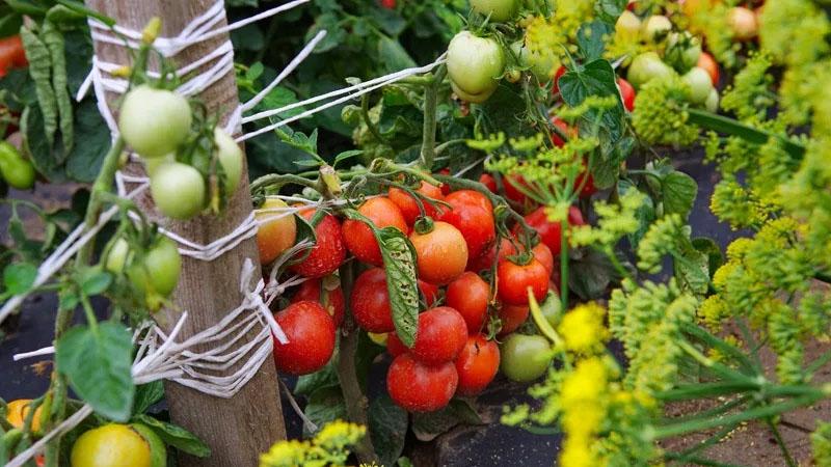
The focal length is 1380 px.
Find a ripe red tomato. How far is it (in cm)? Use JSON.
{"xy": [304, 338], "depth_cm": 114.9}
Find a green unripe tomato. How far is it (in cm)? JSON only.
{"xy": [154, 120], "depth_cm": 84.9}
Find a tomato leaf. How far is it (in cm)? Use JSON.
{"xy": [400, 281], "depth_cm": 113.8}
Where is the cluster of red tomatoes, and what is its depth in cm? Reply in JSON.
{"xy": [438, 285], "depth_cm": 122.4}
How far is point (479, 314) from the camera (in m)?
1.23
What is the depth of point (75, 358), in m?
0.88
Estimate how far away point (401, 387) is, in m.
1.22
